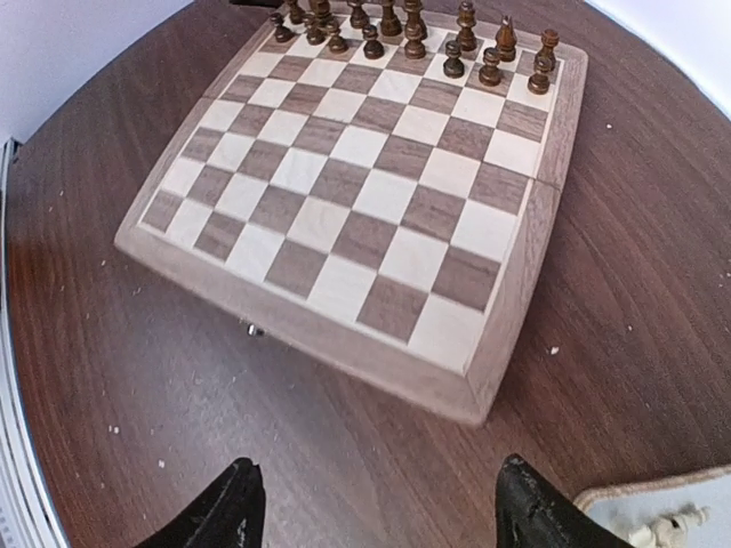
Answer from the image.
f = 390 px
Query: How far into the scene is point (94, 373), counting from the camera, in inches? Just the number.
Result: 9.9
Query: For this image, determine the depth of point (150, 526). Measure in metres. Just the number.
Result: 0.205
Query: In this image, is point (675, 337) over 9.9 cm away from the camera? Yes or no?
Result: yes
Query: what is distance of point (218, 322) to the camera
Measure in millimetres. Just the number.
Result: 246
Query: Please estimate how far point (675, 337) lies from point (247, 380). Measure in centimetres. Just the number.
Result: 27.5
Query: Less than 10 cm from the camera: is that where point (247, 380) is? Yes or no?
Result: no
